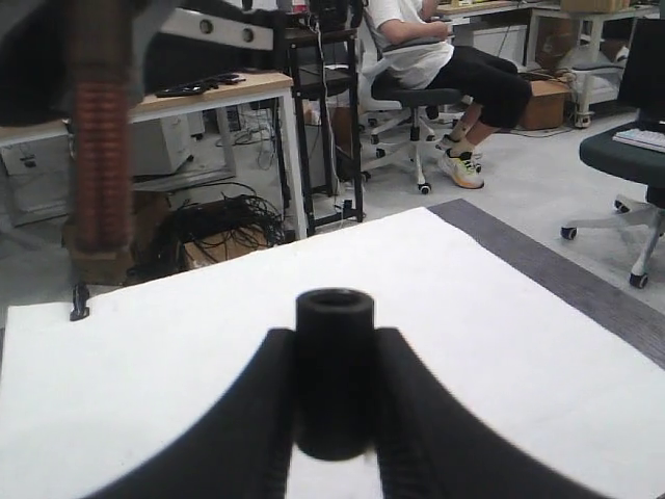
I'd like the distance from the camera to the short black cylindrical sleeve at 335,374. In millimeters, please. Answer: Roughly 107 millimeters.
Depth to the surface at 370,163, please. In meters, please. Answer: Looks like 2.829 meters.
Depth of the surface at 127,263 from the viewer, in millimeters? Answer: Estimated at 1942 millimeters.
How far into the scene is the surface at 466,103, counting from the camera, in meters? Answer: Approximately 2.719 meters.
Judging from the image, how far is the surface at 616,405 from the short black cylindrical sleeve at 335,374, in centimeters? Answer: 44.1 centimeters
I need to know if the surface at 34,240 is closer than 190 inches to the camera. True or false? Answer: True.
